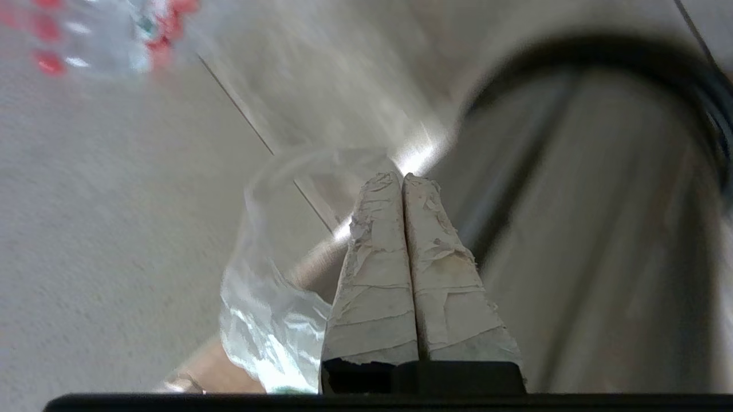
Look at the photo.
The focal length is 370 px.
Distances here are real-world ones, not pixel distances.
The distance from pixel 266,112 to pixel 119,382 is 406 mm.
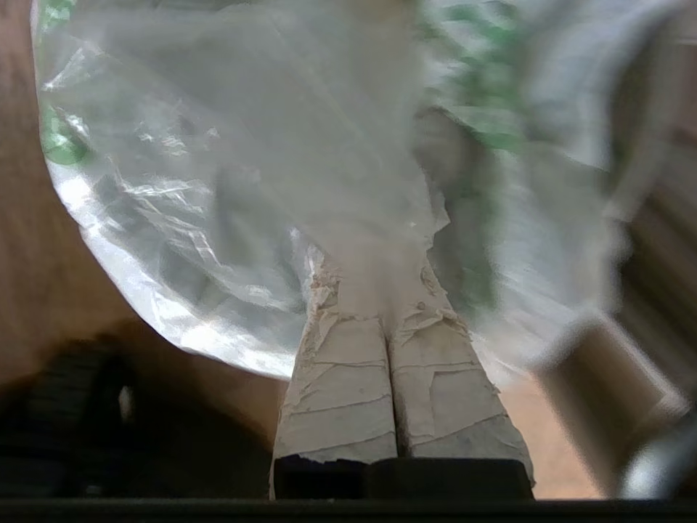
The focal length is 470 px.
The distance from pixel 112,319 to pixel 131,399 is 102 mm.
